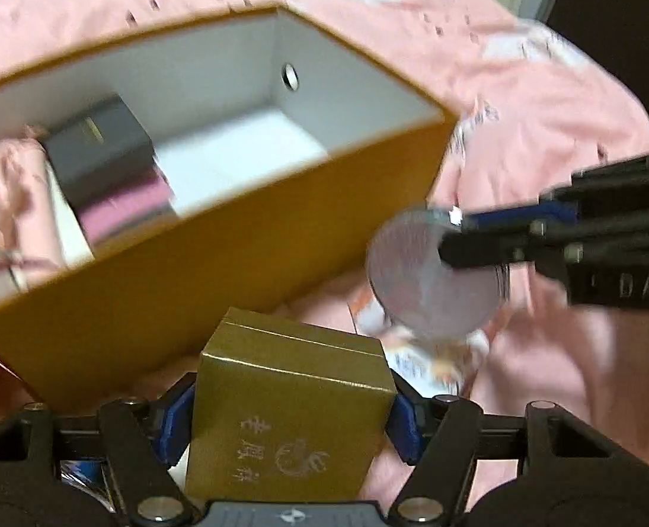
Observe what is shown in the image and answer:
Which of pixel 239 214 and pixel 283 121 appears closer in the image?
pixel 239 214

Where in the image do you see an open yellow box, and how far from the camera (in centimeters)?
[231,259], 21.7 centimeters

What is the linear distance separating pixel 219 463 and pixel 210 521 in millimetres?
72

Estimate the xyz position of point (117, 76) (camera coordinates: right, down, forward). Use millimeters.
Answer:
(-164, -153, 306)

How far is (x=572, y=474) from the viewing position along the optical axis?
0.063 meters

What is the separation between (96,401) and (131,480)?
0.189 m

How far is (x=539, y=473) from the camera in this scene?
0.065 m

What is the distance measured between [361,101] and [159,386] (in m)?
0.258

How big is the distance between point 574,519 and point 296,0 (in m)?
0.766

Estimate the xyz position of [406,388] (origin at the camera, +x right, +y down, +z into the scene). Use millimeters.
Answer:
(24, 36, 123)

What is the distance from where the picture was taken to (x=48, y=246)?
0.232 m

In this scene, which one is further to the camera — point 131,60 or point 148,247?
point 131,60

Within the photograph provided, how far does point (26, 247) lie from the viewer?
22.5cm

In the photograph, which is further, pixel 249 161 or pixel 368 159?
pixel 249 161

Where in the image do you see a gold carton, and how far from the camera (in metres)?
(290, 413), 0.118 metres

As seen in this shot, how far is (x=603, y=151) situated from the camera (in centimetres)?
32.8

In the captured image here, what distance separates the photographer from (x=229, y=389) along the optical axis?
0.116 m

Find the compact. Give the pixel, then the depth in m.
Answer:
(432,276), 0.206 m

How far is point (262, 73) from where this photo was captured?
404 millimetres

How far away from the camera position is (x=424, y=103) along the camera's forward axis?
0.286 meters
